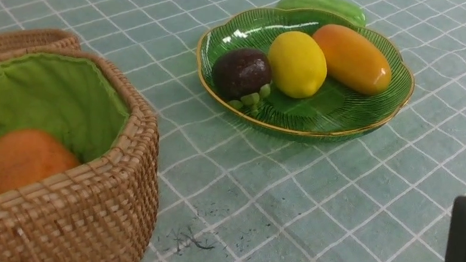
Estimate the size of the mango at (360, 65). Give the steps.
Physical size ≈ 10.5 cm
Edges: (313, 34), (388, 84)
Apparent size = sqrt((388 - 313)^2 + (84 - 34)^2) = 90 px
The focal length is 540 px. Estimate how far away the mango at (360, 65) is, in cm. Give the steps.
Distance = focal length * physical size / apparent size = 540 * 10.5 / 90 = 63.0 cm
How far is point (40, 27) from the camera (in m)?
0.65
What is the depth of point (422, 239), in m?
0.47
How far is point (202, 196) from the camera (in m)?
0.48
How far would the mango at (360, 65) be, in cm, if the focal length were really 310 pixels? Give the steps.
Distance = focal length * physical size / apparent size = 310 * 10.5 / 90 = 36.2 cm
